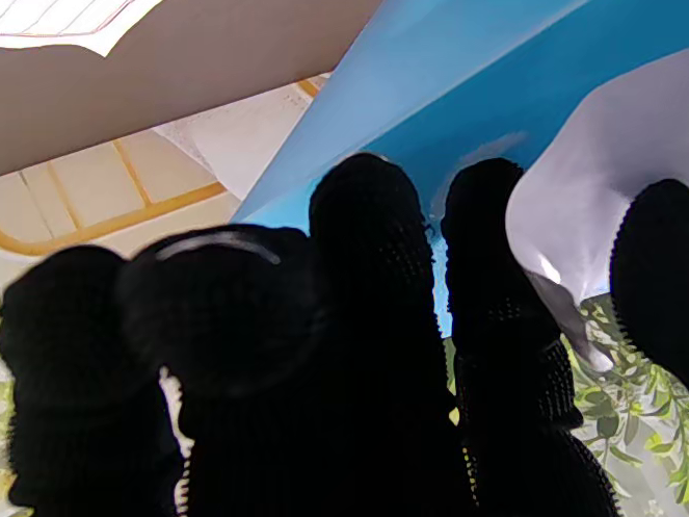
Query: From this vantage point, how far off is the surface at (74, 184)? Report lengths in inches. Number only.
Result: 17.9
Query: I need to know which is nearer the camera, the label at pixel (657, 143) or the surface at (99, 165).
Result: label at pixel (657, 143)
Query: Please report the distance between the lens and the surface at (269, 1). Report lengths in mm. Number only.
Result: 354
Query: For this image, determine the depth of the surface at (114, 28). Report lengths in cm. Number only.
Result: 28.5
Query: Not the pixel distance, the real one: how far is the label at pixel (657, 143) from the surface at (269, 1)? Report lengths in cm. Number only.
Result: 31.3
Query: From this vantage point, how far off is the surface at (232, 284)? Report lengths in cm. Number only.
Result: 6.1
